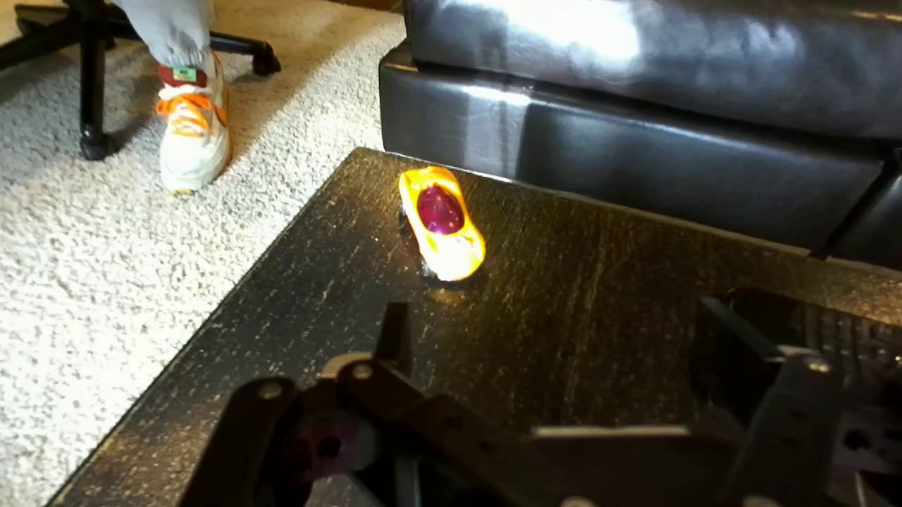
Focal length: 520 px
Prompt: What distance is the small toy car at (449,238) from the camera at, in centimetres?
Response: Somewhere near 24.5 centimetres.

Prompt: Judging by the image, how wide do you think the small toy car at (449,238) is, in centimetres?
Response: roughly 2.8 centimetres

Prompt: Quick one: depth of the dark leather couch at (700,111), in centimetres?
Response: I'd say 59.4 centimetres.

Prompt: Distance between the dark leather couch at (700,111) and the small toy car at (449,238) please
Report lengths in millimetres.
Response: Roughly 477 millimetres in a straight line.

